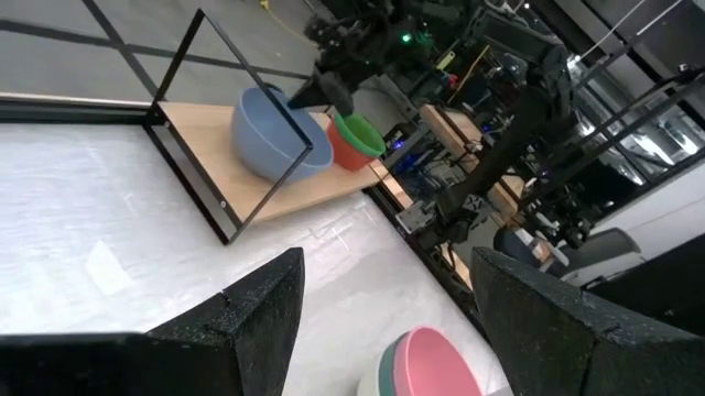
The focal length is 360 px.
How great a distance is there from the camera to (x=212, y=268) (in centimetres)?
40.8

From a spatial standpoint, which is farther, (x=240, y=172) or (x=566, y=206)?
(x=566, y=206)

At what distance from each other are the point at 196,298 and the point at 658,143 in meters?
4.511

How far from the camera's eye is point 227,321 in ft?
0.201

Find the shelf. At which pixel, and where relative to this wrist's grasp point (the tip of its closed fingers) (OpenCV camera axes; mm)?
(216,121), offset (-208, -133, 395)

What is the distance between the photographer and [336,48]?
1.528 ft

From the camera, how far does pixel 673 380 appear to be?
46 mm

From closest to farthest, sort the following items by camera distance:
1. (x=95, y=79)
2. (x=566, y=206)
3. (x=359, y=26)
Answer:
(x=359, y=26) < (x=95, y=79) < (x=566, y=206)

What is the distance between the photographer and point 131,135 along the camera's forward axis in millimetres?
446

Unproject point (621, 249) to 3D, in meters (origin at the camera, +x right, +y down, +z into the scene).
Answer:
(1.739, 0.311, 2.310)

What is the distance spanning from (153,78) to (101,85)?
0.343m

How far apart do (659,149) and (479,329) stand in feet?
13.052

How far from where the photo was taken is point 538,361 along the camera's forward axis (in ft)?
0.241

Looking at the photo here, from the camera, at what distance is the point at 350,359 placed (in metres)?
0.467

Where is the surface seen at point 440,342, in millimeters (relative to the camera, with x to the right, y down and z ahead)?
(104, 175, 441)

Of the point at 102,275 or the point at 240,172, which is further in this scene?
the point at 240,172

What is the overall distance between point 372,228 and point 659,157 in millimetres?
4100

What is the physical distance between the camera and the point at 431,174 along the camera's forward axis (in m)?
2.880
